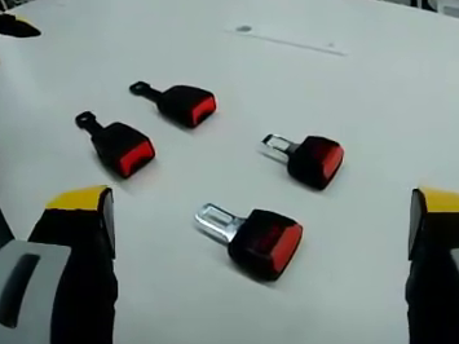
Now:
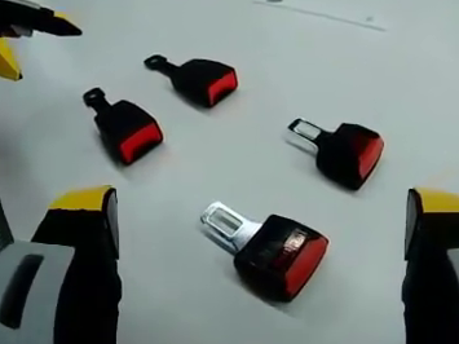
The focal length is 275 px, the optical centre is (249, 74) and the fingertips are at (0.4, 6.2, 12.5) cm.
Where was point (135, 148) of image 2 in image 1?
[132, 163]
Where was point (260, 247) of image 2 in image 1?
[247, 236]
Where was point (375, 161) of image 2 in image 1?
[337, 165]
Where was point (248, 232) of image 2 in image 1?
[236, 225]
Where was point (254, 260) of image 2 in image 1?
[244, 246]
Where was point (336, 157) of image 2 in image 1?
[304, 163]
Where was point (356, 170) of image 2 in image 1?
[321, 173]
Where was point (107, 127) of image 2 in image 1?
[105, 145]
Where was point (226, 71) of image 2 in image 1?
[206, 96]
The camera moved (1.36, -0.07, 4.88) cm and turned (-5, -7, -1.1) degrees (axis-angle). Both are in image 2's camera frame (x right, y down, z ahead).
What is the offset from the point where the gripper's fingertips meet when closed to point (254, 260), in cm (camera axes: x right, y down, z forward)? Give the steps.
Match in image 1: (244, 246)
Lens distortion: too large to triangulate
Estimated depth: about 14.1 cm
Right of the camera: about 0.3 cm
Down from the camera: about 11.5 cm
From the fingertips = (right, down, depth) - fingertips = (0.3, 11.5, 14.1) - (0.4, 6.2, 12.5) = (-0.1, 5.3, 1.6) cm
Would the fingertips close on that exact spot? no
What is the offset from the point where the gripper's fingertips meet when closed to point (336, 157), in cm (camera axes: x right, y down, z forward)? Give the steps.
Match in image 1: (304, 163)
Lens distortion: small
With the camera's turn undone = (304, 163) rotated by (5, 7, 1.1) degrees = (337, 141)
Disparity in y = 141 - 157 = -16 px
Pixels from centre = 141 - 74 = 67 px
Depth = (focal length * move down - pixels from centre * move ahead) / disparity = (275 * (-0.07) - 67 * 4.88) / (-16) = (-19.25 - 326.96) / (-16) = -346.21 / (-16) = 21.6 cm
Right of the camera: about 7.3 cm
Down from the camera: about 7.0 cm
From the fingertips = (right, down, depth) - fingertips = (7.3, 7.0, 21.6) - (0.4, 6.2, 12.5) = (6.9, 0.8, 9.1) cm
Would the fingertips close on that exact spot? no
